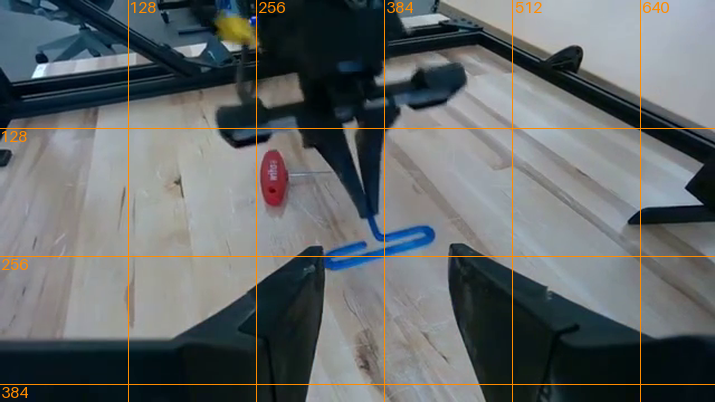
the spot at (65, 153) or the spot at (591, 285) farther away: spot at (65, 153)
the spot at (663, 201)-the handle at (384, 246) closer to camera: handle at (384, 246)
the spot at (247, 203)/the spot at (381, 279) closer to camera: spot at (381, 279)
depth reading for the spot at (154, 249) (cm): 30.3
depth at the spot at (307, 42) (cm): 21.3
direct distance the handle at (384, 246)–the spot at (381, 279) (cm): 3.4
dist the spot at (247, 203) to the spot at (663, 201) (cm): 40.7
